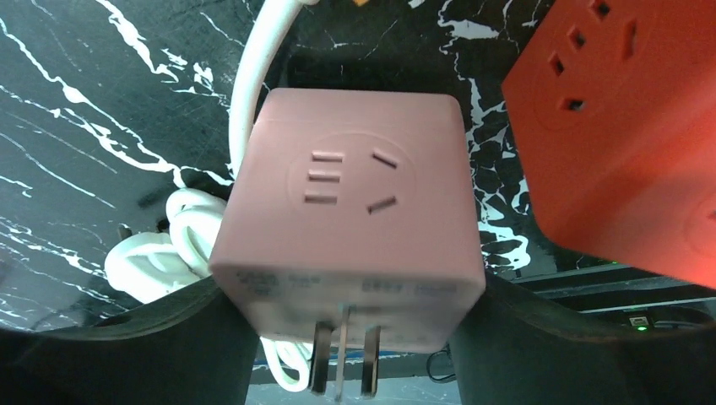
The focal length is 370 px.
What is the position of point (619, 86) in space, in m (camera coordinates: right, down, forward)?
(0.045, -0.021, 0.063)

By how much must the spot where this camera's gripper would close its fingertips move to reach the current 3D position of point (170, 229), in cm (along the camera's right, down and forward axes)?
(-7.6, -1.0, 0.1)

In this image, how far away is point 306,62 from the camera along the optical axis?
111mm

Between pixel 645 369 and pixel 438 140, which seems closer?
pixel 645 369

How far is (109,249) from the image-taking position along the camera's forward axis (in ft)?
0.705

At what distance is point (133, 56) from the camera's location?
0.116m

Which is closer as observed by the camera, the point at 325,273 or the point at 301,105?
the point at 325,273

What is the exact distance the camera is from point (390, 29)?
101 mm

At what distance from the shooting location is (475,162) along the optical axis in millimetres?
134

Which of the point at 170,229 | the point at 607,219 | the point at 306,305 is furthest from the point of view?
the point at 170,229

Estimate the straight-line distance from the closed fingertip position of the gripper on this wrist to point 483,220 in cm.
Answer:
5.8

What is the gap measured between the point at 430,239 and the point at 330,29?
6.6 cm

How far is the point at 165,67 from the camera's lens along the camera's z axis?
4.64 inches

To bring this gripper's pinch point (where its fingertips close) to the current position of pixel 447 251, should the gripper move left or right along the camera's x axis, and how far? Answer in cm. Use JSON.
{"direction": "right", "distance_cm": 2.1}

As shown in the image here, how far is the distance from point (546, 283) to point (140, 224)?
21.5 centimetres

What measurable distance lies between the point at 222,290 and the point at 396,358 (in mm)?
241

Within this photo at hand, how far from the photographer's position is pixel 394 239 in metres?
0.079

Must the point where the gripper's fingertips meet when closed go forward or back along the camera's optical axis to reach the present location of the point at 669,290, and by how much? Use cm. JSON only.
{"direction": "forward", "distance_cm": 3.3}

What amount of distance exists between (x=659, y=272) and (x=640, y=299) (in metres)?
0.146

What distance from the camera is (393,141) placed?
0.092m

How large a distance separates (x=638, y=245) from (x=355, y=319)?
6.4cm

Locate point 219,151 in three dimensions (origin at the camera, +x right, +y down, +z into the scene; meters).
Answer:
(-0.055, -0.022, 0.144)

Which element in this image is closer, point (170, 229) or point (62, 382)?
point (62, 382)

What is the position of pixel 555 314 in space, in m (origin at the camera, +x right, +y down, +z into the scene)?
(0.043, 0.023, 0.079)

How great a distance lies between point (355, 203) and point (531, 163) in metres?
0.040

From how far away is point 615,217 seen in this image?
0.065 meters

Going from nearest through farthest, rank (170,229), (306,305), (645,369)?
1. (645,369)
2. (306,305)
3. (170,229)
